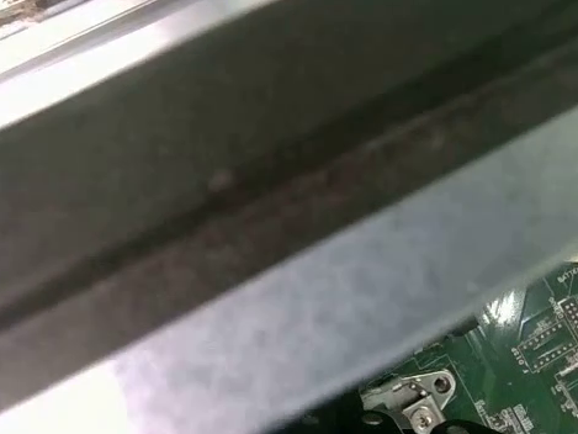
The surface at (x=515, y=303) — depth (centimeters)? 17.4
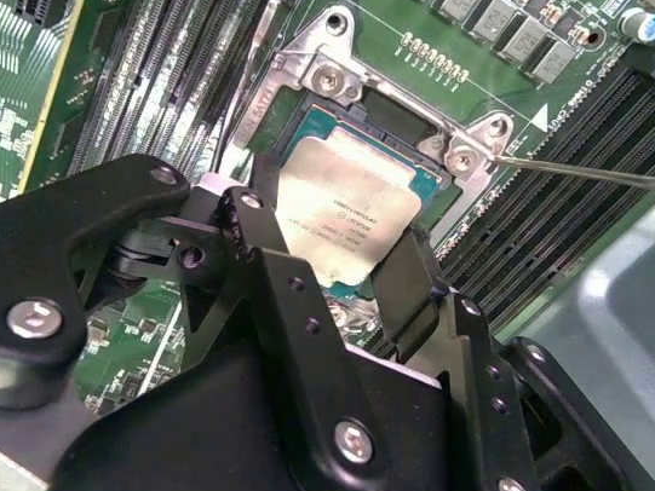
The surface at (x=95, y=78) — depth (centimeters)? 12.2
